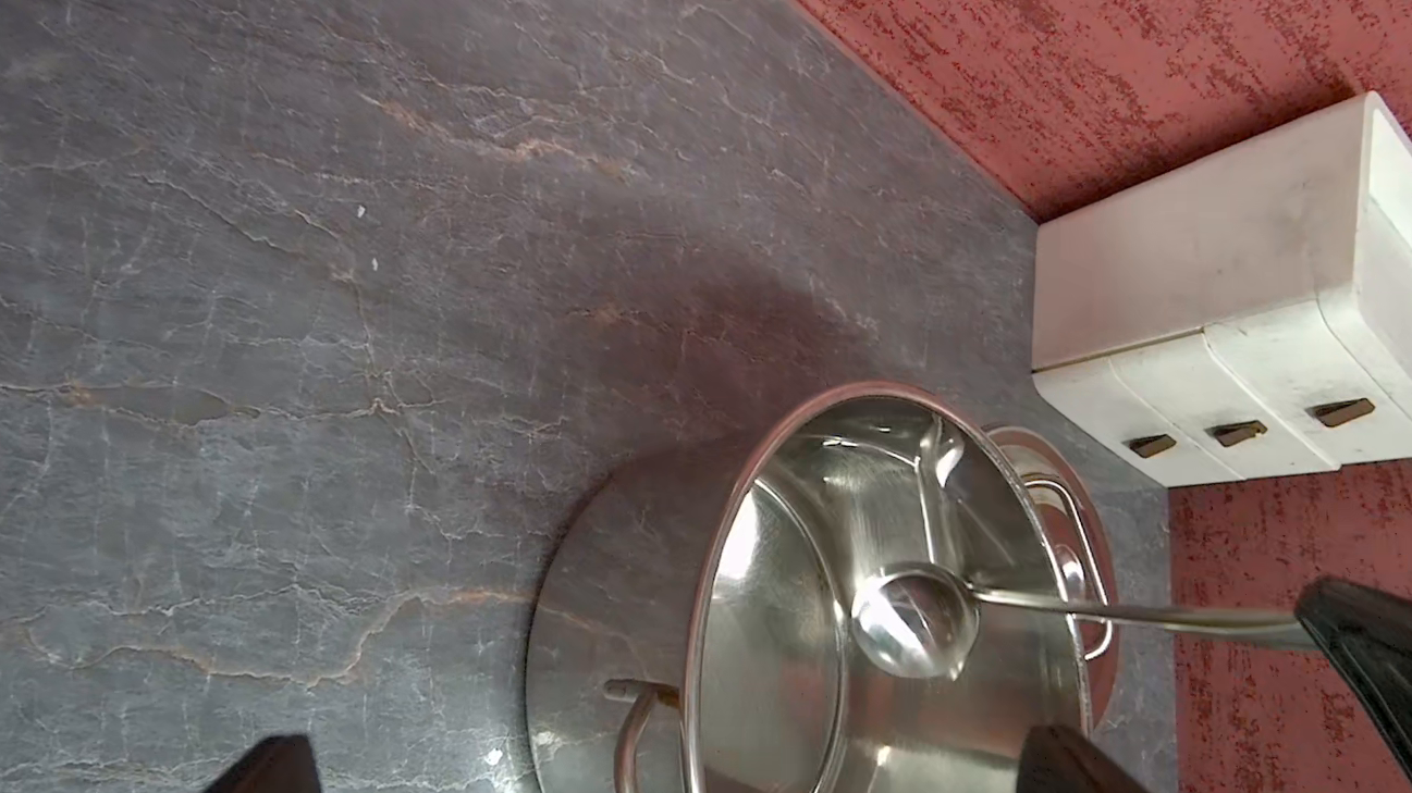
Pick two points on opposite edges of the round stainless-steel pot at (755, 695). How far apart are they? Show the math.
Real size ≈ 29.5 cm
Endpoints: (527, 695), (1088, 695)
Size in pixels = 1088 − 527 = 561 px
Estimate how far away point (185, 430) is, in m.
0.336
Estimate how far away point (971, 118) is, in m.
0.756
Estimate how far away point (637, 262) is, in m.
0.499
